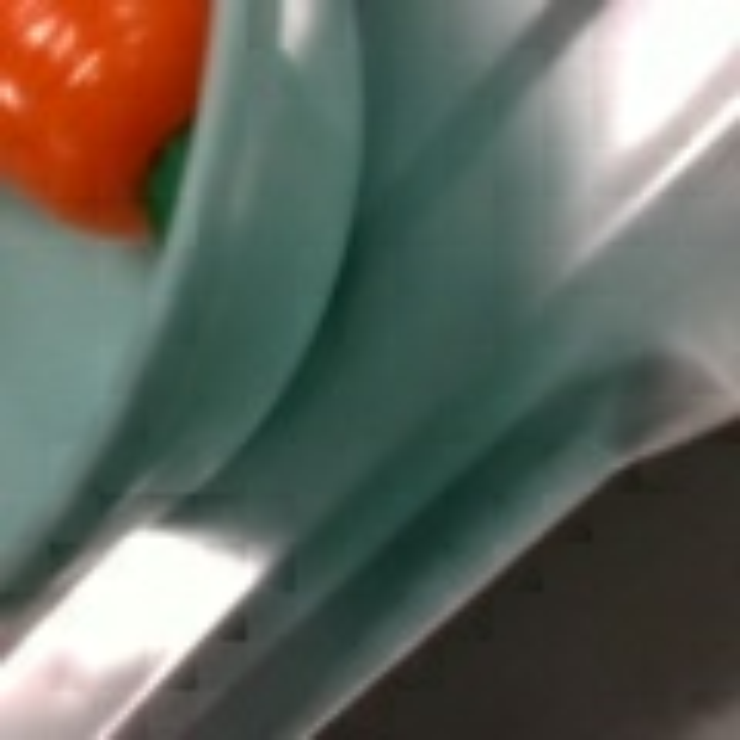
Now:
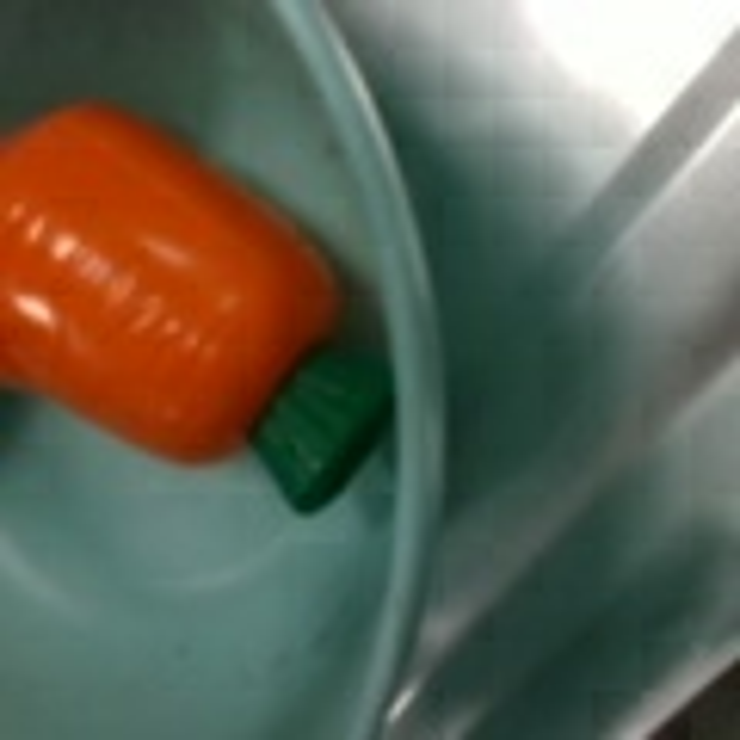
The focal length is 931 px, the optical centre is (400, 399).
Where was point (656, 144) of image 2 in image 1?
out of view
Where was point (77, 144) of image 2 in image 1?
out of view
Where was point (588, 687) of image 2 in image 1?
[461, 531]
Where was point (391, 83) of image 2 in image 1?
out of view
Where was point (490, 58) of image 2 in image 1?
out of view
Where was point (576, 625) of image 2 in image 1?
[462, 469]
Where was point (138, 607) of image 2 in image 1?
[33, 433]
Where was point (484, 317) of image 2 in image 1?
[423, 140]
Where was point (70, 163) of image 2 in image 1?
out of view
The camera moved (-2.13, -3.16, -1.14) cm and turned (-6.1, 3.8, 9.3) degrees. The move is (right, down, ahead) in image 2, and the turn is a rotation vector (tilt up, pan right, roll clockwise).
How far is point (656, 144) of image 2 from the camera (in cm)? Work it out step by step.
Match in image 1: out of view, so can't triangulate
Estimated depth ≈ 10.8 cm
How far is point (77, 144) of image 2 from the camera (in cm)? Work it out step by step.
Match in image 1: out of view, so can't triangulate
Estimated depth ≈ 10.9 cm
